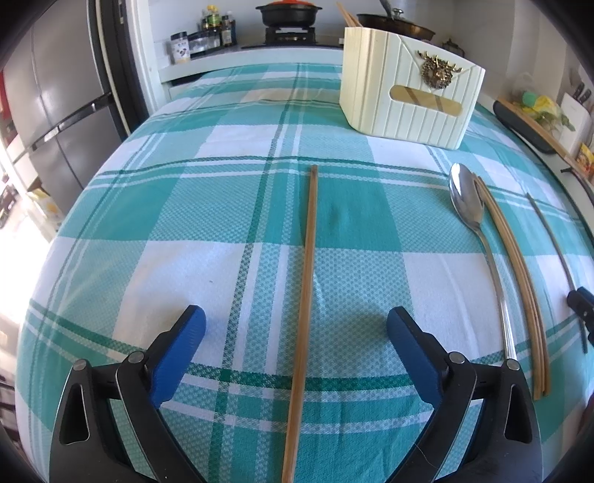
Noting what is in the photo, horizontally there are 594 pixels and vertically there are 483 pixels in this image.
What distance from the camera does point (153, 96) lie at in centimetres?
47.7

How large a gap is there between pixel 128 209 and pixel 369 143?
24.4cm

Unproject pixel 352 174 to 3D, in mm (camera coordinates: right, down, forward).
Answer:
(48, -60, 183)

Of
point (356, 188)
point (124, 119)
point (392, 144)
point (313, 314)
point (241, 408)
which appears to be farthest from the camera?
point (124, 119)

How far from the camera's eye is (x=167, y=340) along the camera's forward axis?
7.8cm

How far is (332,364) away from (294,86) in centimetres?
42.8

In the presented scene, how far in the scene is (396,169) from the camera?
189 mm

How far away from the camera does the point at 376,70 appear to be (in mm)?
165

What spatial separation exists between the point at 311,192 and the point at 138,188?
0.16m

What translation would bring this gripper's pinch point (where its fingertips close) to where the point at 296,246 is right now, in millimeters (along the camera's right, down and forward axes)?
(1, -34, 8)

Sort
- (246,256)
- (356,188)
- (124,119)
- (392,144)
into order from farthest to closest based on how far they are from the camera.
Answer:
(124,119) > (392,144) > (356,188) > (246,256)

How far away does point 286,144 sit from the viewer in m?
0.21

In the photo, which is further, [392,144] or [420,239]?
[392,144]

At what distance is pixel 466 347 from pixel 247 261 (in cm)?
14.2

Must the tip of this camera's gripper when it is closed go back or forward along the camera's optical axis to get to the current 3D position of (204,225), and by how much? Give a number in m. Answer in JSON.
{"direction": "forward", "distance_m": 0.019}

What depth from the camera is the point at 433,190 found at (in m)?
0.17

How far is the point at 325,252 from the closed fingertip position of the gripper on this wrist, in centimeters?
3.6

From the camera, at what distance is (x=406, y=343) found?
0.278ft

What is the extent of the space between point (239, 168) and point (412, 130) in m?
0.20

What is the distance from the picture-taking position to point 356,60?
0.18 metres

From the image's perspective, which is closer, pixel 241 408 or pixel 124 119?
pixel 241 408

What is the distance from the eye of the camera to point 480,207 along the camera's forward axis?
0.480 ft

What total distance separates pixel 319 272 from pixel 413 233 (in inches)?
2.93

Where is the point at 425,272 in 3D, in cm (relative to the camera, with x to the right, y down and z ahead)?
(8.2, 1.7, 12.7)

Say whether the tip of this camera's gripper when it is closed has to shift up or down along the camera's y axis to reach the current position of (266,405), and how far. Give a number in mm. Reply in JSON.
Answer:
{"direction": "down", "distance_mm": 38}

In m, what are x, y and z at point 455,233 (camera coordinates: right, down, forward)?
(0.123, -0.010, 0.145)

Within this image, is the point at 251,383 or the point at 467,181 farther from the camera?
the point at 467,181
